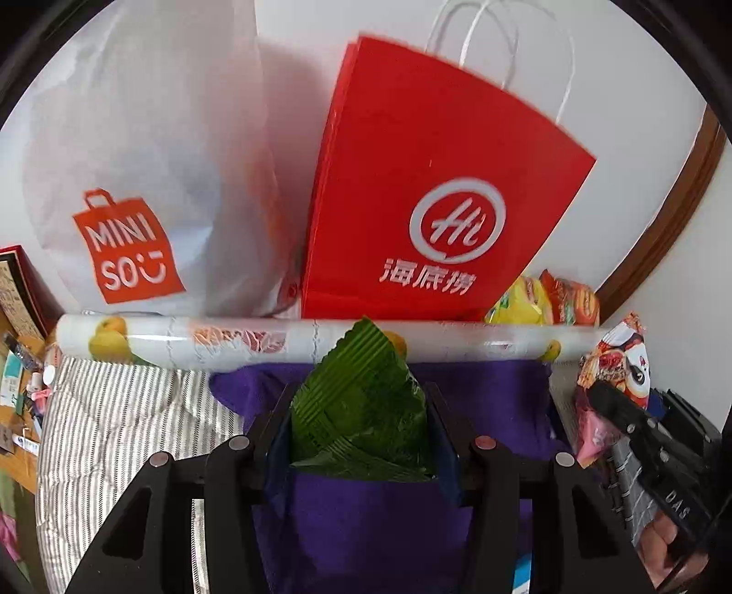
The spot at pixel (434, 437) appears at a camera distance of 8.9cm.
Comparing the spot at pixel (358, 545) with the spot at pixel (415, 369), the object at greater depth is the spot at pixel (415, 369).
The spot at pixel (440, 190) has a depth from the camera of 18.3cm.
The depth of the spot at pixel (309, 250) is 22.4cm.
